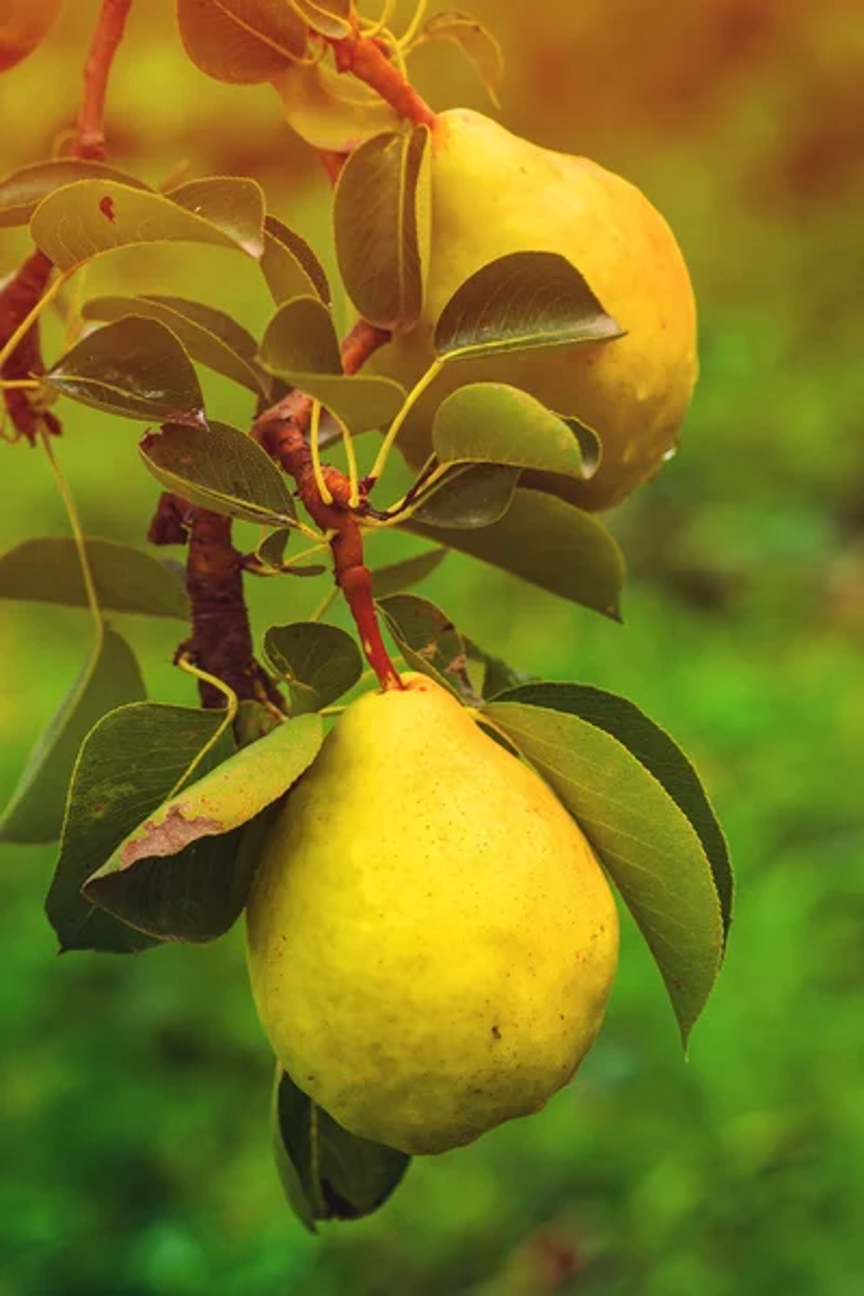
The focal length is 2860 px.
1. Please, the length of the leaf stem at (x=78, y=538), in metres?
Lengthwise, the leaf stem at (x=78, y=538) comes in at around 0.052 m.
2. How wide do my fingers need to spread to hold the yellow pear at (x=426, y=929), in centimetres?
From the image, the width of the yellow pear at (x=426, y=929) is estimated at 7.0 cm.
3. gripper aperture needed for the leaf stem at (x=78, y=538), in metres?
The physical width of the leaf stem at (x=78, y=538) comes out to 0.002 m.
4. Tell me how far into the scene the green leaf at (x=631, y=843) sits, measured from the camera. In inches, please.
The depth of the green leaf at (x=631, y=843) is 22.1 in.
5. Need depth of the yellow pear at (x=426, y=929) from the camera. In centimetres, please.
Along the camera's viewing axis, the yellow pear at (x=426, y=929) is 53.9 cm out.
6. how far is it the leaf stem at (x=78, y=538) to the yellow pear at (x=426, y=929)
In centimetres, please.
The estimated distance from the yellow pear at (x=426, y=929) to the leaf stem at (x=78, y=538) is 16.3 cm.
